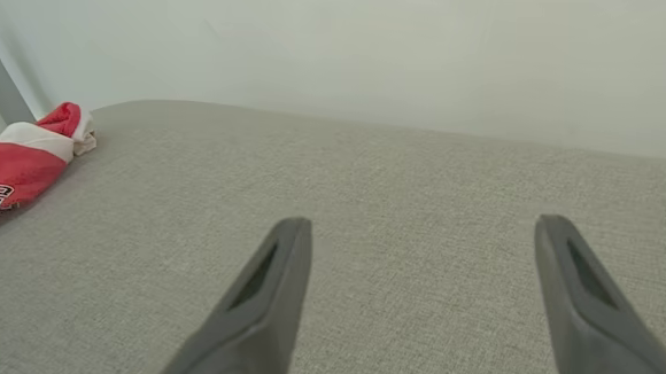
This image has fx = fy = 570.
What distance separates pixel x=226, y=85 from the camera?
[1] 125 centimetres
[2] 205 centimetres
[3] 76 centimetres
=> 3
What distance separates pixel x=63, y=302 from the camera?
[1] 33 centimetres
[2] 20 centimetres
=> 1
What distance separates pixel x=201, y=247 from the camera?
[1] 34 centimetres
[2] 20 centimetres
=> 1
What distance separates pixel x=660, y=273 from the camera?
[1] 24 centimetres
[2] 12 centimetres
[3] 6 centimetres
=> 1
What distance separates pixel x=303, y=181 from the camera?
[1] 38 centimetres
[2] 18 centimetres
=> 1
